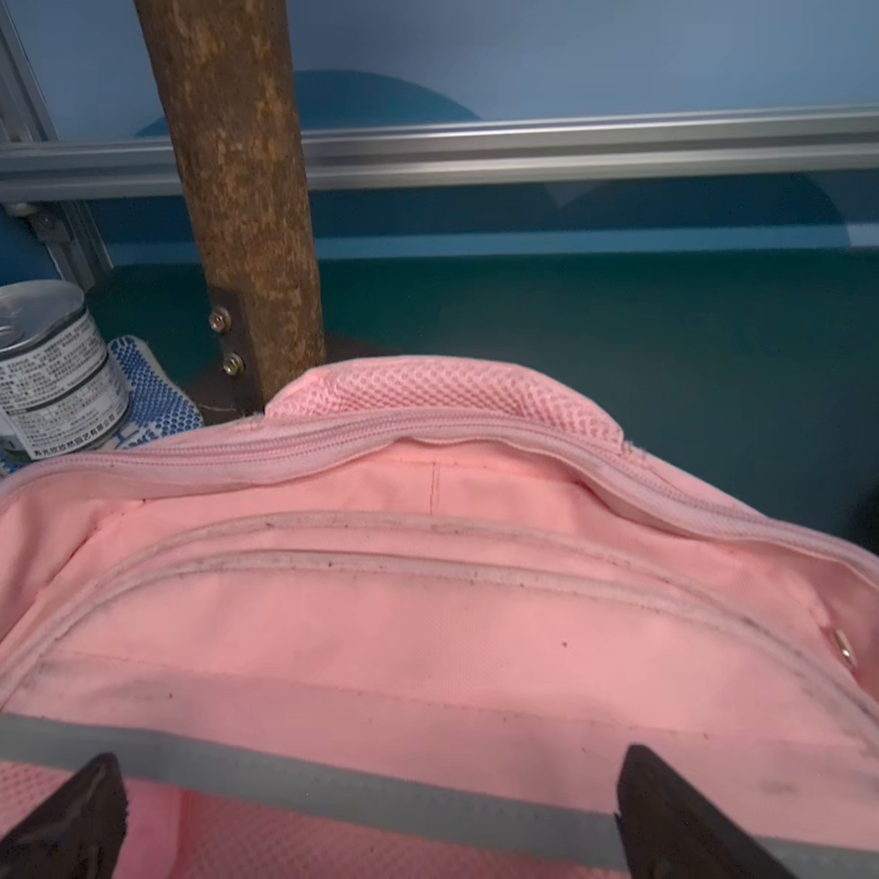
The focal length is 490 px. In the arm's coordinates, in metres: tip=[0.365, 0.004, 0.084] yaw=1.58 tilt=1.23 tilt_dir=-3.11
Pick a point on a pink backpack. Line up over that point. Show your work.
Pink backpack: at (437, 609)
Spot straight below the gripper: (382, 780)
Offset right in the picture ≈ 0.016 m
Offset up in the picture ≈ 0.041 m
Picture right, in the arm's axes = (cos(yaw), sin(yaw)) = (cos(1.58), sin(1.58)) = (-0.009, 1.000)
Picture up, in the arm's axes = (-sin(yaw), cos(yaw)) = (-1.000, -0.009)
Move = offset right * picture right + offset up * picture up = 0.016 * (-0.009, 1.000) + 0.041 * (-1.000, -0.009) = (-0.041, 0.016) m
Goal = tip + move = (0.365, 0.004) + (-0.041, 0.016) = (0.324, 0.020) m
Length of the move = sqrt((-0.041)^2 + 0.016^2) = 0.044 m
Lined up before moving (within 0.02 m)? 0.044 >= 0.02, so no
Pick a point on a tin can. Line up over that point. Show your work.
Tin can: at (23, 365)
Spot straight below the gripper: (382, 780)
Offset right in the picture ≈ -0.156 m
Offset up in the picture ≈ 0.147 m
Picture right, in the arm's axes = (cos(yaw), sin(yaw)) = (cos(1.58), sin(1.58)) = (-0.009, 1.000)
Picture up, in the arm's axes = (-sin(yaw), cos(yaw)) = (-1.000, -0.009)
Move = offset right * picture right + offset up * picture up = -0.156 * (-0.009, 1.000) + 0.147 * (-1.000, -0.009) = (-0.146, -0.157) m
Goal = tip + move = (0.365, 0.004) + (-0.146, -0.157) = (0.219, -0.153) m
Length of the move = sqrt((-0.146)^2 + (-0.157)^2) = 0.214 m
Lined up before moving (within 0.02 m)? 0.214 >= 0.02, so no
